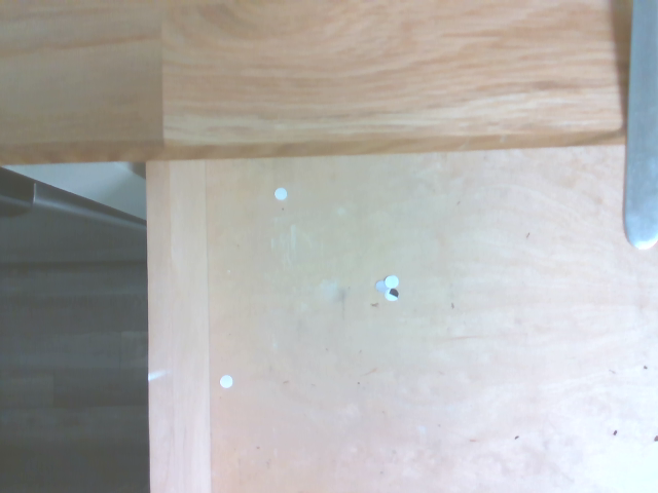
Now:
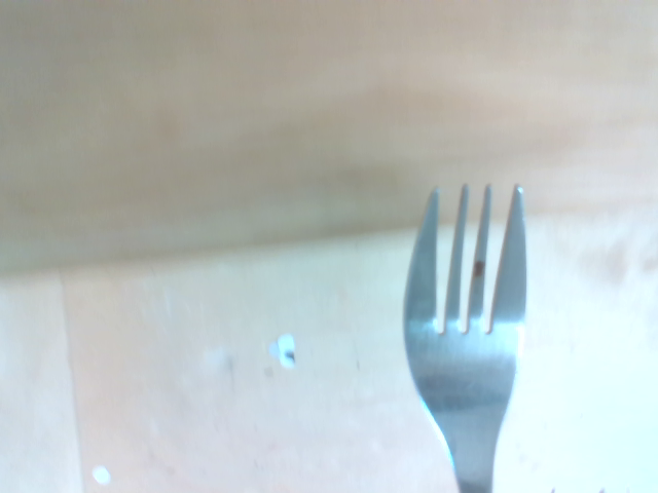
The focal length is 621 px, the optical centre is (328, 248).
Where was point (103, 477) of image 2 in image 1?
[227, 382]
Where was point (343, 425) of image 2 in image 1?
[436, 356]
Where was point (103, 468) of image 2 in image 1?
[228, 376]
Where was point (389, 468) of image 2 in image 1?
[473, 397]
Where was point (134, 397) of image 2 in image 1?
[258, 317]
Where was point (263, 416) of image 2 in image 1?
[367, 342]
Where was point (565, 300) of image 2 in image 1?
[638, 263]
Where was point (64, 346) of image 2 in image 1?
[203, 268]
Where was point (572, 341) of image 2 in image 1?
[641, 299]
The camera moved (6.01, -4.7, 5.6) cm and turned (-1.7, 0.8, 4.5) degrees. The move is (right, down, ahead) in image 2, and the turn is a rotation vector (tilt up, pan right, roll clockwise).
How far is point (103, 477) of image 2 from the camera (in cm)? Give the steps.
Match in image 1: (227, 382)
Lens distortion: small
Corrected for the turn = (227, 382) rotated by (1.7, -0.8, -4.5) degrees = (229, 371)
Disparity in x = 229 - 103 = 126 px
Pixels from centre = 229 - 328 = -99 px
Depth = (focal length * move right - pixels from centre * move ahead) / disparity = (621 * 6.01 - (-99) * 5.6) / 126 = (3732.21 - (-554.4)) / 126 = 4286.61 / 126 = 34.0 cm
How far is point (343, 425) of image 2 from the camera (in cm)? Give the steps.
Match in image 1: (436, 356)
Lens distortion: small
Corrected for the turn = (436, 356) rotated by (1.7, -0.8, -4.5) degrees = (434, 329)
Disparity in y = 329 - 425 = -96 px
Pixels from centre = 329 - 248 = 81 px
Depth = (focal length * move down - pixels from centre * move ahead) / disparity = (621 * (-4.7) - 81 * 5.6) / (-96) = (-2918.7 - 453.6) / (-96) = -3372.3 / (-96) = 35.1 cm
